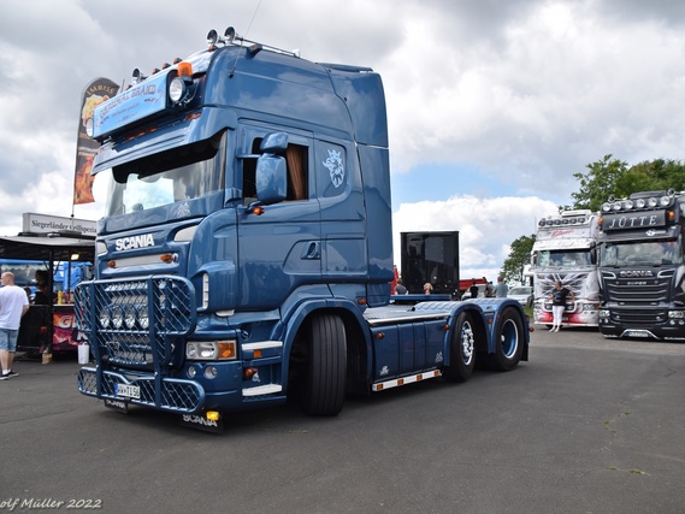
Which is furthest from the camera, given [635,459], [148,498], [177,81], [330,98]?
[330,98]

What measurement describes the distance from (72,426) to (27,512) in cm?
257

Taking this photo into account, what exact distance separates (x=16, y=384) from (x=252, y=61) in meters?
6.77

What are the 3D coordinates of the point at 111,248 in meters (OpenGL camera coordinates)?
(-2.55, 0.09, -6.63)

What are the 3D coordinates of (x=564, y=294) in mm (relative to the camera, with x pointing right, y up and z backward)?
(6904, -1163, -18462)

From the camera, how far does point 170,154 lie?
20.7ft

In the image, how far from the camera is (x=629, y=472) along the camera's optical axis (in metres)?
4.66

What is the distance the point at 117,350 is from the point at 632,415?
5681 mm

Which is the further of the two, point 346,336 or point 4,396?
point 4,396

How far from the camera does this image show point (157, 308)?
5711 millimetres

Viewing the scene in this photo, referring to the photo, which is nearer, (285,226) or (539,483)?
(539,483)

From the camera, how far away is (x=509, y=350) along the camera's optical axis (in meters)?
10.4

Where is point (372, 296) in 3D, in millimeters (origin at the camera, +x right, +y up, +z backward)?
(372, -490, -7350)

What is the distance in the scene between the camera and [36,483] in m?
4.59

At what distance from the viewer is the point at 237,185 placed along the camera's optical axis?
5905 mm

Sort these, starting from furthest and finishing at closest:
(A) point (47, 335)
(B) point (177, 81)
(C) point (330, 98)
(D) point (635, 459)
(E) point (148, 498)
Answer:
(A) point (47, 335)
(C) point (330, 98)
(B) point (177, 81)
(D) point (635, 459)
(E) point (148, 498)

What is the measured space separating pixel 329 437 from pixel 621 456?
263 cm

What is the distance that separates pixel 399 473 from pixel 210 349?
2.09 meters

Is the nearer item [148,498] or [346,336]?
[148,498]

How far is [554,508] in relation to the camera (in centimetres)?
392

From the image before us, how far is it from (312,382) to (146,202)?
2611 mm

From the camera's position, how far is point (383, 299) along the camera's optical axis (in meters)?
7.54

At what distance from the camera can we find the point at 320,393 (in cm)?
640
